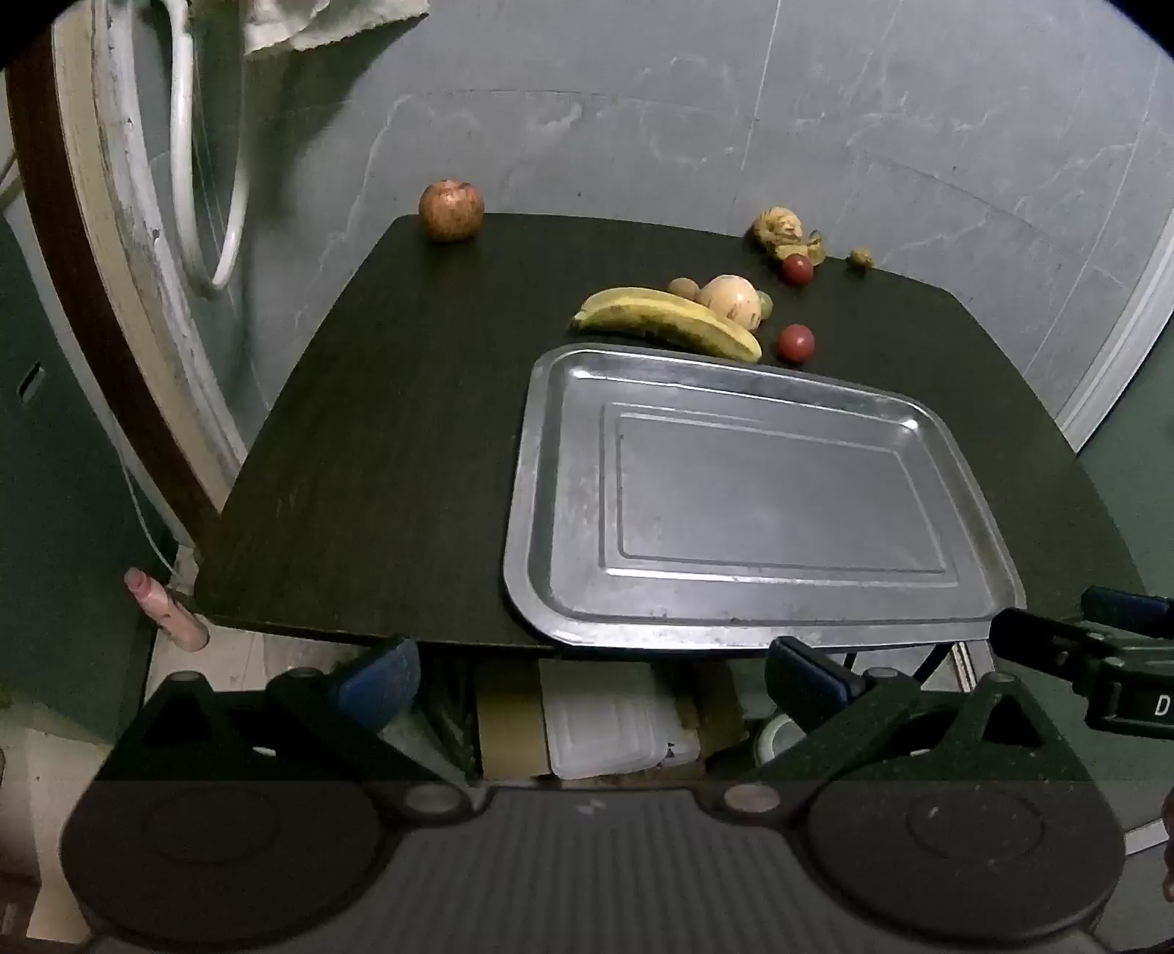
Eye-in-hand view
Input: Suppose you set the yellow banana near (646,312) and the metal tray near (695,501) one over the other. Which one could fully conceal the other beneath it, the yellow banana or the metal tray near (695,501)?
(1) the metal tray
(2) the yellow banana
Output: 1
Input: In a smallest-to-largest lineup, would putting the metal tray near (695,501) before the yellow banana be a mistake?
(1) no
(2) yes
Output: 2
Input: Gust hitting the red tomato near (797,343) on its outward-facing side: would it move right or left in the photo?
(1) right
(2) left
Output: 2
